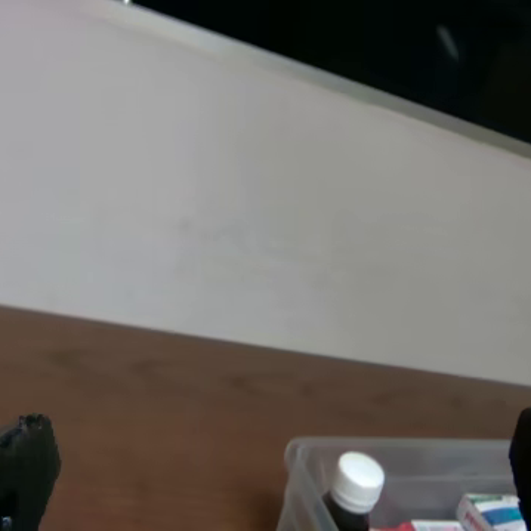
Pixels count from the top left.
The fingertips will meet the round white cap after a gripper-frame move of 5.3 cm to the right, 16.7 cm down and 13.3 cm forward.
For the tool tip to get to the container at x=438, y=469, move it 13.5 cm to the right, 24.8 cm down and 20.6 cm forward.
